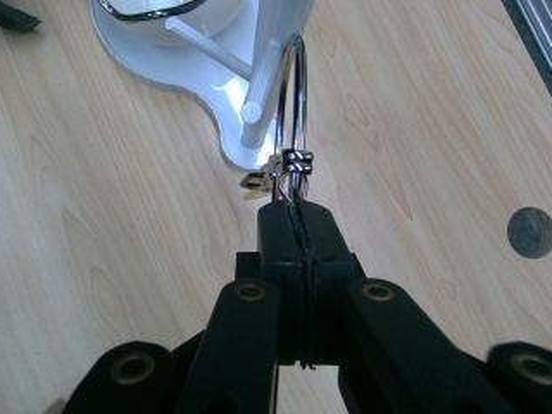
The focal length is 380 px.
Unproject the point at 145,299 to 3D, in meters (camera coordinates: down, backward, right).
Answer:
(0.079, -0.316, -0.112)

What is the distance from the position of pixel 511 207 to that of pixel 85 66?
1.371 feet

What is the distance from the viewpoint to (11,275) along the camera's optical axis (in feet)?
0.994

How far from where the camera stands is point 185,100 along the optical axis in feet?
1.100

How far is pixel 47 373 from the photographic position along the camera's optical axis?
301 millimetres

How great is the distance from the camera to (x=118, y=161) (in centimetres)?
32.3

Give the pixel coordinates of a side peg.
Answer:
(264, 76)

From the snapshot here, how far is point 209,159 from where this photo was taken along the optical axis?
334 mm

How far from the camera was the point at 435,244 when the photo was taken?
1.164 feet

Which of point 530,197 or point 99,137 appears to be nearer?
point 99,137

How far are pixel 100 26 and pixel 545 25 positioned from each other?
1.274 m

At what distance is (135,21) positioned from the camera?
26.1 cm

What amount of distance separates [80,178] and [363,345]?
12.46 inches

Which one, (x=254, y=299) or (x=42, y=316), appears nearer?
(x=254, y=299)

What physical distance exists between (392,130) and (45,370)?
14.57 inches

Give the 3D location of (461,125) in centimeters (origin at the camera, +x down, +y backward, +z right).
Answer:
(-7.9, -36.8, 17.8)

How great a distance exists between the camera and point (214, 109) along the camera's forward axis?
328 millimetres

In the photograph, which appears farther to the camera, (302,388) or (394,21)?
(394,21)
